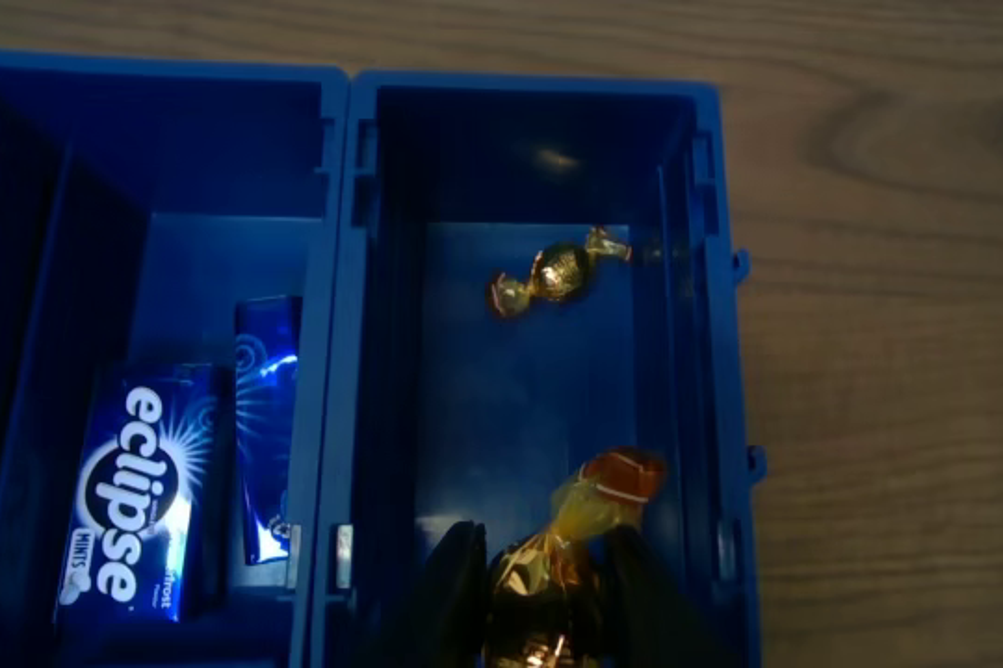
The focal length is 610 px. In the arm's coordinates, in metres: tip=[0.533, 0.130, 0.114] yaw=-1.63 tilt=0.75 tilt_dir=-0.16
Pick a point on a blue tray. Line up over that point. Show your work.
Blue tray: pixel (190, 186)
Spot straight below the gripper: (557, 526)
Offset right in the picture ≈ -0.118 m
Offset up in the picture ≈ 0.102 m
Picture right, in the arm's axes = (cos(yaw), sin(yaw)) = (cos(-1.63), sin(-1.63)) = (-0.059, -0.998)
Picture up, in the arm's axes = (-sin(yaw), cos(yaw)) = (0.998, -0.059)
Move = offset right · picture right + offset up · picture up = -0.118 · (-0.059, -0.998) + 0.102 · (0.998, -0.059) = (0.109, 0.112) m
New position = tip + move = (0.533, 0.130) + (0.109, 0.112) = (0.642, 0.242) m
Distance to move = √(0.109² + 0.112²) = 0.156 m
Lined up to begin with (within 0.02 m)? 0.156 ≥ 0.02, so no
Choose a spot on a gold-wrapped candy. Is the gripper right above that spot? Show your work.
Gold-wrapped candy: pixel (556, 281)
Spot straight below the gripper: (557, 526)
Offset right in the picture ≈ 0.007 m
Offset up in the picture ≈ 0.081 m
Picture right, in the arm's axes = (cos(yaw), sin(yaw)) = (cos(-1.63), sin(-1.63)) = (-0.059, -0.998)
Picture up, in the arm's axes = (-sin(yaw), cos(yaw)) = (0.998, -0.059)
Move = offset right · picture right + offset up · picture up = 0.007 · (-0.059, -0.998) + 0.081 · (0.998, -0.059) = (0.080, -0.012) m
New position = tip + move = (0.533, 0.130) + (0.080, -0.012) = (0.613, 0.118) m
Distance to move = √(0.080² + (-0.012)²) = 0.081 m
Lined up (within 0.02 m)? 0.081 ≥ 0.02, so no
